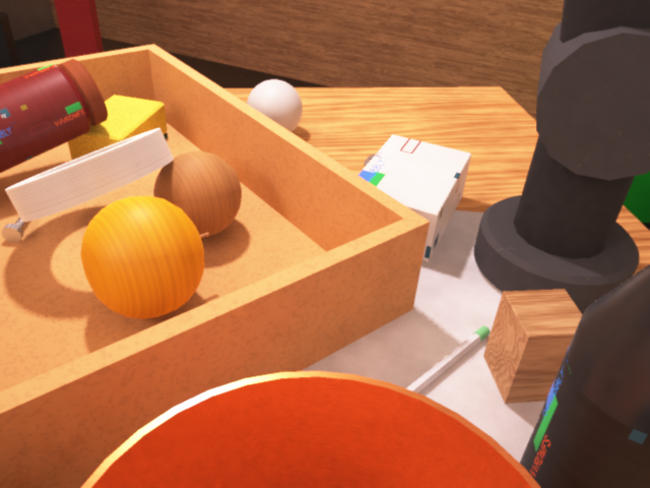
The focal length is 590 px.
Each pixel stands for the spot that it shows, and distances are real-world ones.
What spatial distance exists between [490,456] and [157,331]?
0.159 meters

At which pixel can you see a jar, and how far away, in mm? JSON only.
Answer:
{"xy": [47, 111], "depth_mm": 465}

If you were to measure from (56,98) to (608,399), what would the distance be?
17.40 inches

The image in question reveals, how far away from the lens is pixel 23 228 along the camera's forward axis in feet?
1.522

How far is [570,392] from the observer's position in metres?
0.233

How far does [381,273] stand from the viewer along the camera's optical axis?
367mm

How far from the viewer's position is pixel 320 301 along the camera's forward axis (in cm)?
34.0

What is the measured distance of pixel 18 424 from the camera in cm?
24.8

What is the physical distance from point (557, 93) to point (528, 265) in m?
0.122

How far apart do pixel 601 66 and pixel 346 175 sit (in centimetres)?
17.1

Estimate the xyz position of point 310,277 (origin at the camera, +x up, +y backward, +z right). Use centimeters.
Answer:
(-1.8, -32.3, -0.8)

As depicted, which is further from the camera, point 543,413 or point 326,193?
point 326,193

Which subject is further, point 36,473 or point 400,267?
point 400,267

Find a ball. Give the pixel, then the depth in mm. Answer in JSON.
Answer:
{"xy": [277, 103], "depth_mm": 584}

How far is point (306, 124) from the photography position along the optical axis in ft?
2.148

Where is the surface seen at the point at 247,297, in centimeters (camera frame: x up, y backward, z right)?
(-2.8, -30.4, -4.0)

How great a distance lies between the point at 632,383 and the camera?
205mm

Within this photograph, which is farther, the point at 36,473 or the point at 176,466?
the point at 36,473

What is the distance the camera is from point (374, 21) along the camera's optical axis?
259.9 cm
